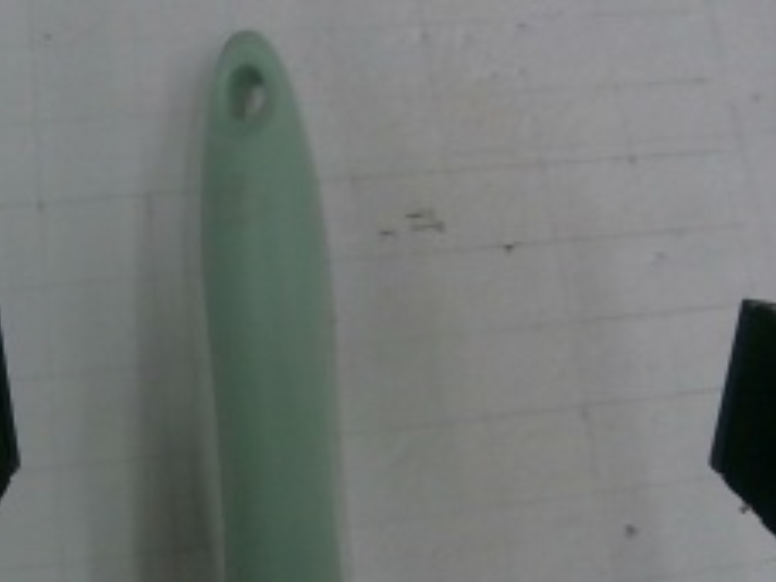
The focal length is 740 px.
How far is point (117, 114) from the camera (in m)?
0.174
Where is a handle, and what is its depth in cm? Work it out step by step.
Position in the image: (273, 352)
Edges: (211, 374), (334, 365)
Size in the image = sqrt((334 - 211)^2 + (374 - 365)^2) = 123 px
Actual size ≈ 2.5 cm
Depth = focal length * actual size / size in the image = 740 * 2.5 / 123 = 15.0 cm
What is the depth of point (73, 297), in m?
0.165
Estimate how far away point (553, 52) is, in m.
0.187
